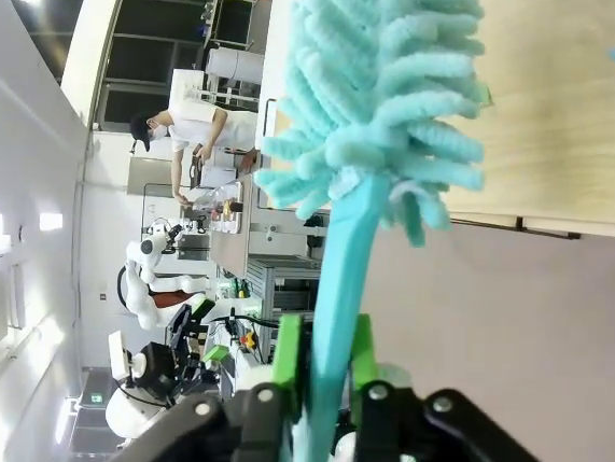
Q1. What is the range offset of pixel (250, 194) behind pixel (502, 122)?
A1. 6.2 feet

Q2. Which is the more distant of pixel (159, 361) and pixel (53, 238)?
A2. pixel (53, 238)

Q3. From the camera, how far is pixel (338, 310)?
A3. 0.4 feet

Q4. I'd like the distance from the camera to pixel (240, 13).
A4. 18.5 feet

